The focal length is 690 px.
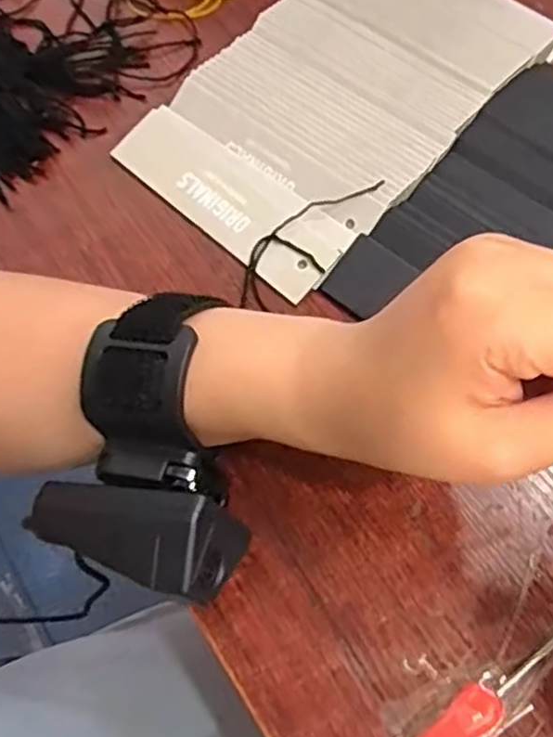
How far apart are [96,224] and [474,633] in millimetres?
239

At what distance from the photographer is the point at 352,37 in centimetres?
34.8

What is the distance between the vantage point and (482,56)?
0.332 m

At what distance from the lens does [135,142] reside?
34.7cm

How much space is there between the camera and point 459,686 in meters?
0.232

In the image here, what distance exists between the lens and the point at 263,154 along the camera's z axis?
33.1 centimetres

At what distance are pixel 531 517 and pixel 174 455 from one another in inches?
5.30

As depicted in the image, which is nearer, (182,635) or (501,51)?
(501,51)

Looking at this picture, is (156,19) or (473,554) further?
(156,19)

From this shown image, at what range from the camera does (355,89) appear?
33.5 cm

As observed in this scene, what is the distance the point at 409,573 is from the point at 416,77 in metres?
0.236

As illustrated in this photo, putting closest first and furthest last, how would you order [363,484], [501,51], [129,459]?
[129,459], [363,484], [501,51]

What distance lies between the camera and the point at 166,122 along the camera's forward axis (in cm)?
34.6

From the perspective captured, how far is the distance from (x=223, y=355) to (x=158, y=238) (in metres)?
0.130

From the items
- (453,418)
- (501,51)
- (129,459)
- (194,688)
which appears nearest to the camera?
(453,418)

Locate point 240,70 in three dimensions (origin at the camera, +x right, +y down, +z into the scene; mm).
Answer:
(-17, -152, 350)

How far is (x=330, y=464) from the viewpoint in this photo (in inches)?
10.78

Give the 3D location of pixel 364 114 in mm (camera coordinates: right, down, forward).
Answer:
(44, -124, 328)

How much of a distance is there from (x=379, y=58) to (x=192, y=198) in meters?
0.120

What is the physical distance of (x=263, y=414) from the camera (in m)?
0.210

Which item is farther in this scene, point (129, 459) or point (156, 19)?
point (156, 19)

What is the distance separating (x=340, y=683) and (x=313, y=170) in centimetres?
21.8

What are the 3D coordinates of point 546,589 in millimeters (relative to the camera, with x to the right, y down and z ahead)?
(98, 80, 244)
